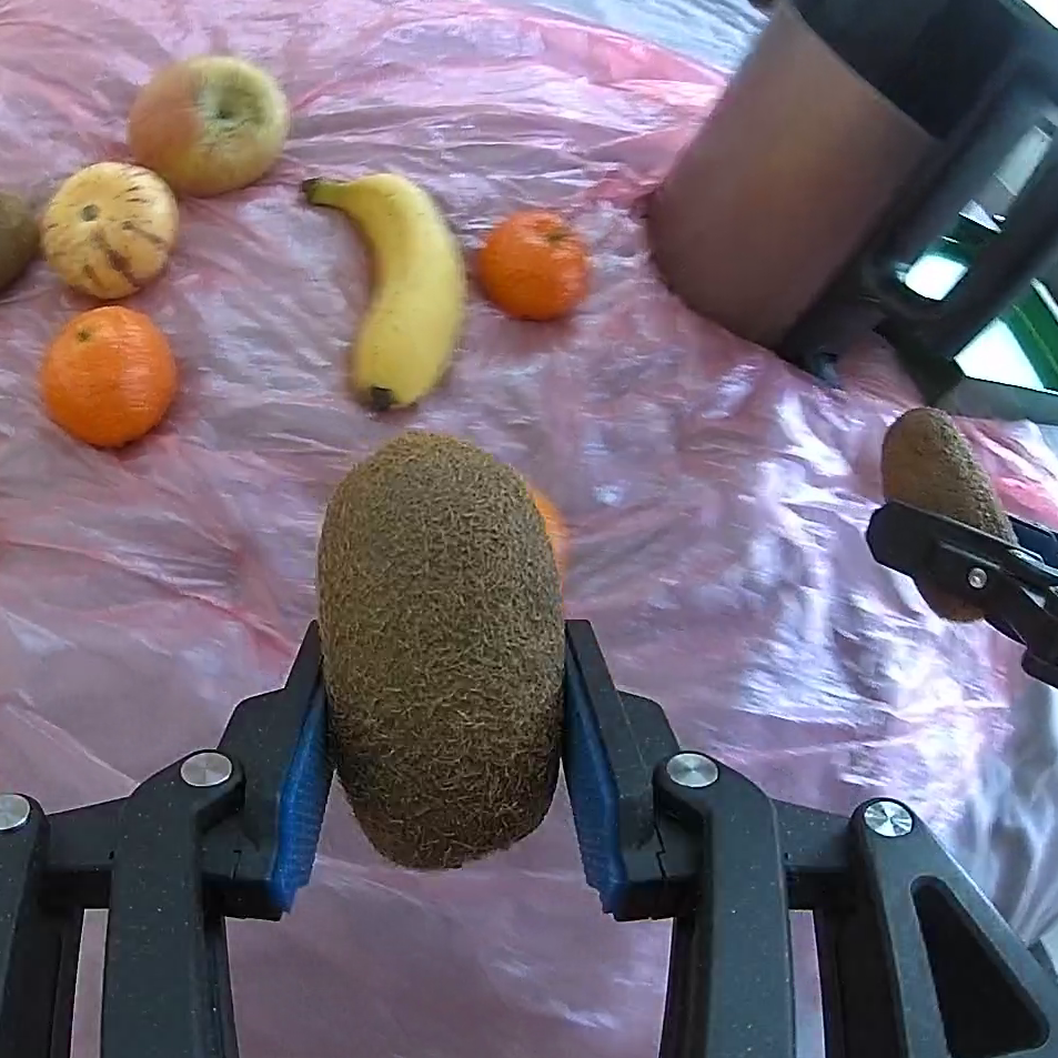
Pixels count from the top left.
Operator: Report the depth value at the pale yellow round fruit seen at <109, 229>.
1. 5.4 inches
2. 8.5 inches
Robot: 2
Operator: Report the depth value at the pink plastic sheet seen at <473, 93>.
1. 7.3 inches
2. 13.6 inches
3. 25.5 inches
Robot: 2
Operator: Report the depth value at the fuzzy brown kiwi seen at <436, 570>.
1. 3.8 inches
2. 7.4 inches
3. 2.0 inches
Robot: 1
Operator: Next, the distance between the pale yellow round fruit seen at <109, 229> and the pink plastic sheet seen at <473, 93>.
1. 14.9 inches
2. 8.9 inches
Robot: 2
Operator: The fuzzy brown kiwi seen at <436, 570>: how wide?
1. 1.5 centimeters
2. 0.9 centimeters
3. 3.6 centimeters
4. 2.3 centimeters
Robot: 3
